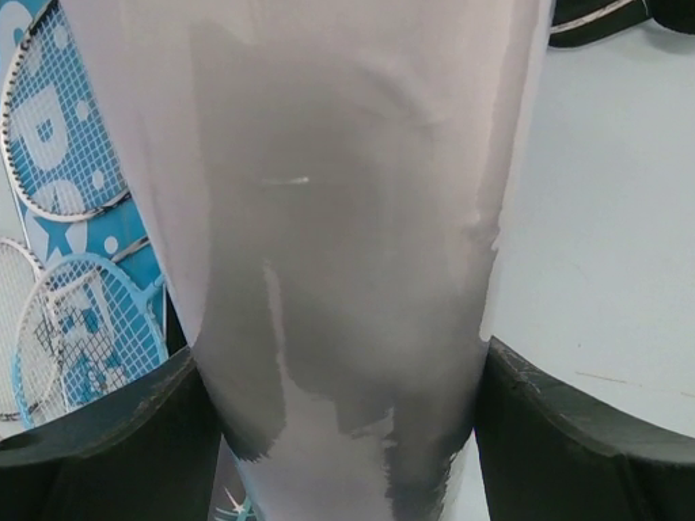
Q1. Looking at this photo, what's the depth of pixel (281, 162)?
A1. approx. 69 mm

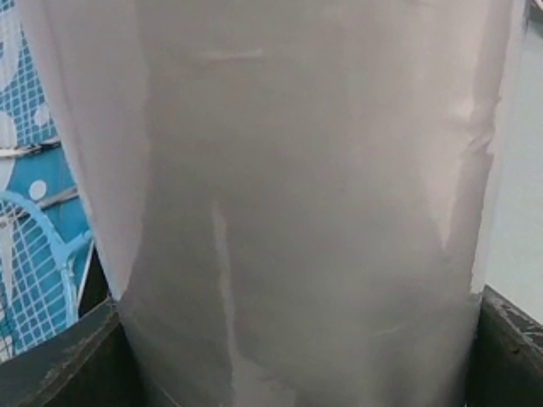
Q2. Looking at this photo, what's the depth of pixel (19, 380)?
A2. approx. 92 mm

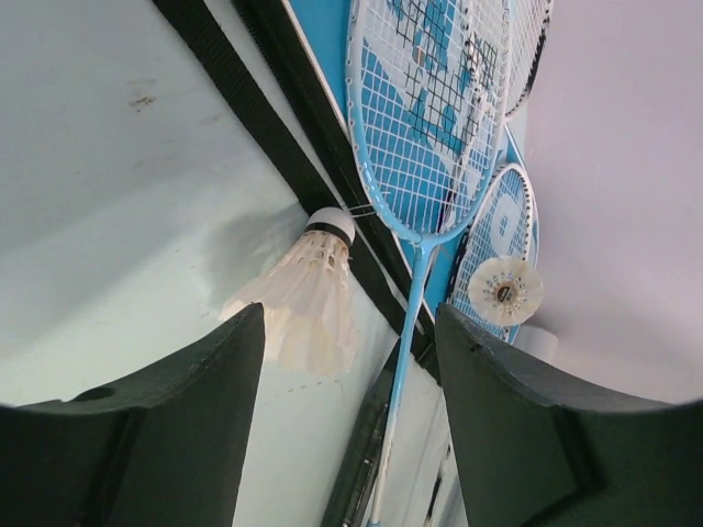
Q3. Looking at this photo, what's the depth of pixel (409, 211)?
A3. approx. 276 mm

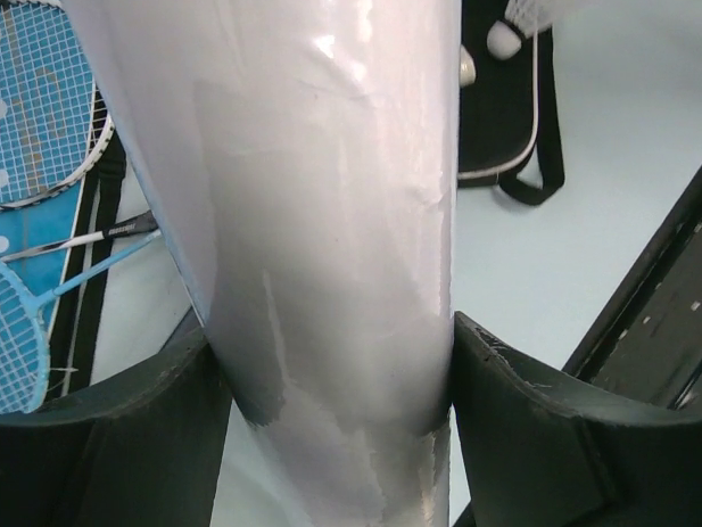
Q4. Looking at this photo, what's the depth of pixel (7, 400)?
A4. approx. 379 mm

